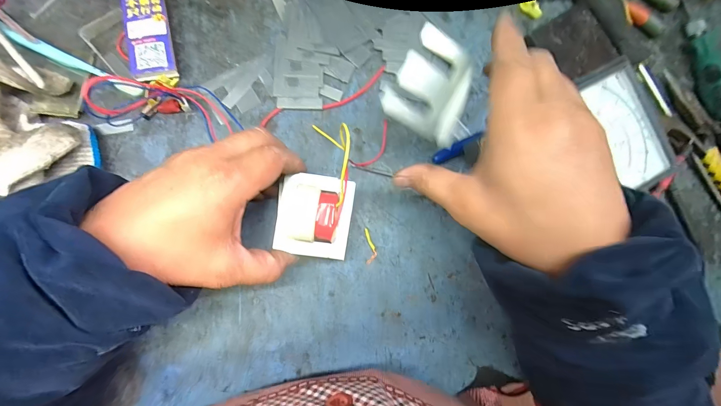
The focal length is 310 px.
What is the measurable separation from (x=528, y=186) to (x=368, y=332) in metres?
0.190

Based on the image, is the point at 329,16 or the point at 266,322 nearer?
the point at 266,322

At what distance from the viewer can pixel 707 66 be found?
0.342 m

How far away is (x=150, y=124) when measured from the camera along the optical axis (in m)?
0.285

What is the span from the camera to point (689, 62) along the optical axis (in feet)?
1.168

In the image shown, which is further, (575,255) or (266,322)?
(266,322)

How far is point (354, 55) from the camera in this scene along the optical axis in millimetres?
312

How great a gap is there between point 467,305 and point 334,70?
26.5cm

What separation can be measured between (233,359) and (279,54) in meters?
0.289

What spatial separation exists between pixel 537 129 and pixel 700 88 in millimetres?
352

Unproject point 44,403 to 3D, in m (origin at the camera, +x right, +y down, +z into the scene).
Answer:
(-0.181, 0.115, 0.176)

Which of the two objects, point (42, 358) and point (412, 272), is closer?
point (42, 358)

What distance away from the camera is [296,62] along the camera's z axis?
1.005 feet

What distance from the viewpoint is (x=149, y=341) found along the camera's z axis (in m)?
0.263

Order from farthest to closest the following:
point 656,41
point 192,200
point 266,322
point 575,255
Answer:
point 656,41 → point 266,322 → point 192,200 → point 575,255

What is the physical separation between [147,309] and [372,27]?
12.22 inches

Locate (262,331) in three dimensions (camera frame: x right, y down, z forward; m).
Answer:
(-0.087, 0.114, 0.272)

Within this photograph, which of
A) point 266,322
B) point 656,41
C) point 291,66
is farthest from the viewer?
point 656,41

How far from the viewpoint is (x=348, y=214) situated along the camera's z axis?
10.30 inches

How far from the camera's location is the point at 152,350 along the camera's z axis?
10.34 inches

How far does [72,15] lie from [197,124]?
6.16 inches

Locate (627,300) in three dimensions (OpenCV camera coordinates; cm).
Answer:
(13.7, 5.0, 15.7)

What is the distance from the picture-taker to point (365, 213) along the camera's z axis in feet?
0.974
